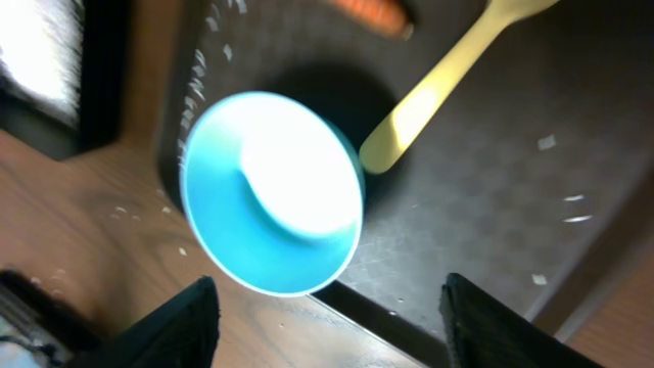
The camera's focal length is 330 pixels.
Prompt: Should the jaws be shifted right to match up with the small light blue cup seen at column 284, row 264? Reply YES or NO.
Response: NO

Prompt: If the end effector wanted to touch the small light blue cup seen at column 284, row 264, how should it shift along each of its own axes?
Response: left by 27 mm, down by 71 mm, forward by 107 mm

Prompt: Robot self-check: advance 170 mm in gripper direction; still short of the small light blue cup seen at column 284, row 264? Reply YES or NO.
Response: NO

